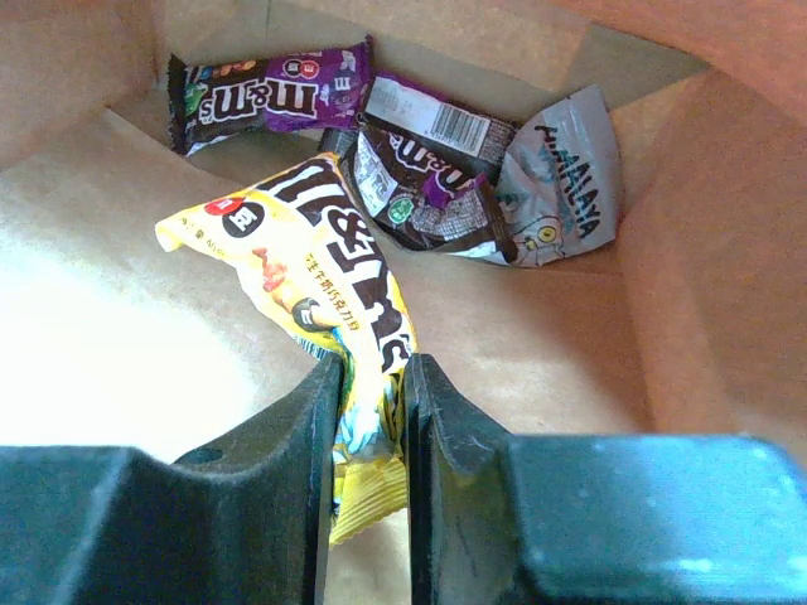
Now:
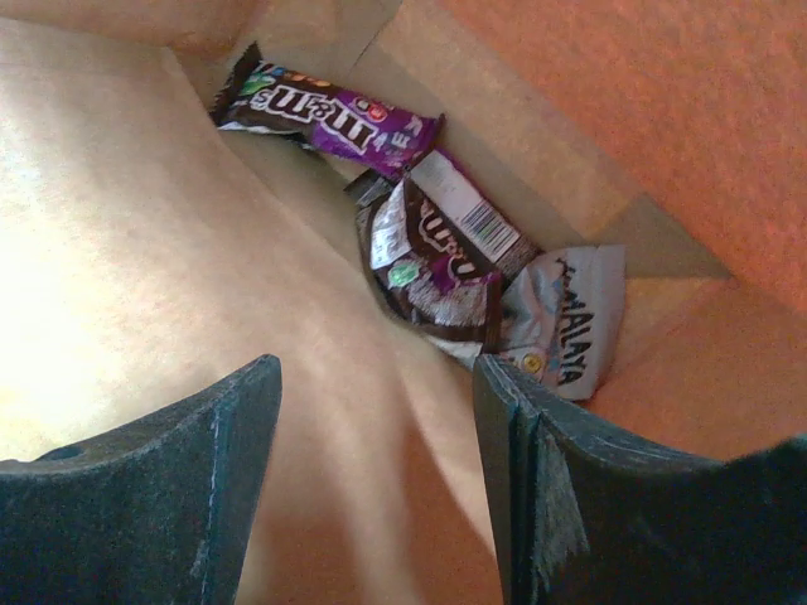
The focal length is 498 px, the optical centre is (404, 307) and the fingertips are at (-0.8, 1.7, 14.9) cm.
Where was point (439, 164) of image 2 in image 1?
[387, 88]
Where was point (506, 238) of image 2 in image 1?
[478, 129]
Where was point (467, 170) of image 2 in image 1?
[415, 81]
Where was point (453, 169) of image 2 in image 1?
[401, 87]
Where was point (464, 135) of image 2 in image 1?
[397, 47]
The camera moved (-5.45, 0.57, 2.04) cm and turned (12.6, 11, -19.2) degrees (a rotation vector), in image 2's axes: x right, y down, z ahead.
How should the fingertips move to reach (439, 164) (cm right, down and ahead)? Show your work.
In image 1: (387, 88)
Lens distortion: small
Without the rotation = (387, 88) rotated by (-12.6, -11, 19.2) degrees = (348, 196)
Shift in x = 348 - 439 = -91 px
Pixels from centre = 348 - 404 = -56 px
Depth = (focal length × move right - pixels from centre × move ahead) / shift = (498 × (-5.45) - (-56) × 2.04) / (-91) = (-2714.1 - (-114.24)) / (-91) = -2599.86 / (-91) = 28.6 cm
Right of the camera = (x - centre x) × depth / focal length = (439 - 404) × 28.6 / 498 = 2.0 cm
Down from the camera = (y - centre y) × depth / focal length = (164 - 307) × 28.6 / 498 = -8.2 cm
From the fingertips = (right, down, depth) - fingertips = (2.0, -8.2, 28.6) - (-0.8, 1.7, 14.9) = (2.8, -9.9, 13.7) cm
Between the fingers? no
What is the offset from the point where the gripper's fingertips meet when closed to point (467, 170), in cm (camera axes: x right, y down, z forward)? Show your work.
In image 1: (415, 81)
Lens distortion: small
Without the rotation = (415, 81) rotated by (-12.6, -11, 19.2) degrees = (374, 201)
Shift in x = 374 - 467 = -93 px
Pixels from centre = 374 - 404 = -30 px
Depth = (focal length × move right - pixels from centre × move ahead) / shift = (498 × (-5.45) - (-30) × 2.04) / (-93) = (-2714.1 - (-61.2)) / (-93) = -2652.9 / (-93) = 28.5 cm
Right of the camera = (x - centre x) × depth / focal length = (467 - 404) × 28.5 / 498 = 3.6 cm
Down from the camera = (y - centre y) × depth / focal length = (170 - 307) × 28.5 / 498 = -7.8 cm
From the fingertips = (right, down, depth) - fingertips = (3.6, -7.8, 28.5) - (-0.8, 1.7, 14.9) = (4.4, -9.5, 13.6) cm
Between the fingers? no
